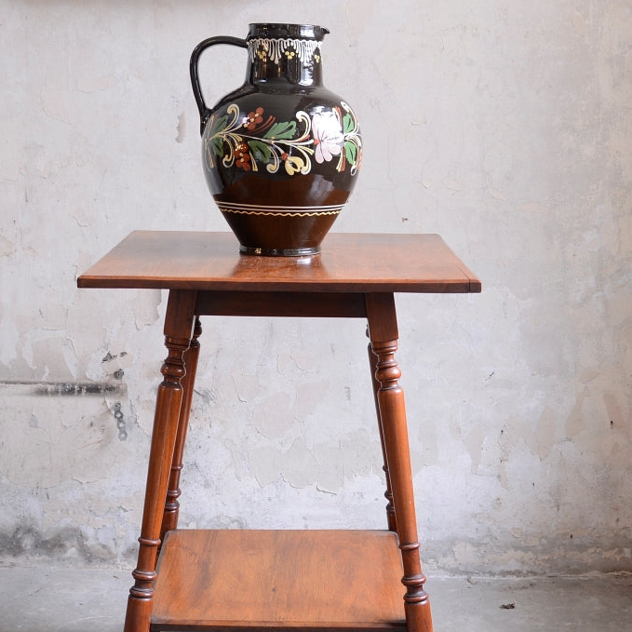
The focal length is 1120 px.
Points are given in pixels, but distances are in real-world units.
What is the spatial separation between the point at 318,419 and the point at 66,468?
0.60 meters

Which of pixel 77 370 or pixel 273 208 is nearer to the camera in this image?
pixel 273 208

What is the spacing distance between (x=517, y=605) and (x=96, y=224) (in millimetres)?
1259

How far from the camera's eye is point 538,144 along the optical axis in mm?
2491

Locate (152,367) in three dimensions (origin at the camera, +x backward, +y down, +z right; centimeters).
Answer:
(-259, 12, -38)

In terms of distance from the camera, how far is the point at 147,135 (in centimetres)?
249

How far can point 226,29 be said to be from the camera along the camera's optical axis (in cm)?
244

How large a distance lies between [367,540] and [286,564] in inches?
7.9

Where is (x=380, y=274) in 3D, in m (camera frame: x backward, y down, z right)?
(-1.70, -0.06, 0.10)

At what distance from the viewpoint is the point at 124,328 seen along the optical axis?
8.44ft

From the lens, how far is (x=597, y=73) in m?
2.46

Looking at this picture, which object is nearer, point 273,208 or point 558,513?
point 273,208

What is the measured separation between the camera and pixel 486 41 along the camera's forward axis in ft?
8.05

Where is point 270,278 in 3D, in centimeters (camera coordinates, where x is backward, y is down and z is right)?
(-165, -6, -7)

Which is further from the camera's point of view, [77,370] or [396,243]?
[77,370]

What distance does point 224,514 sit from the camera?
8.60ft

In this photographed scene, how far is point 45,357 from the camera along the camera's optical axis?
2591 millimetres

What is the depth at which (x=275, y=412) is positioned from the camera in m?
2.59

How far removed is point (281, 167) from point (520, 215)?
94 cm

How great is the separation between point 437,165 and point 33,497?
1.22 meters

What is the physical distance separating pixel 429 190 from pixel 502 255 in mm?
221
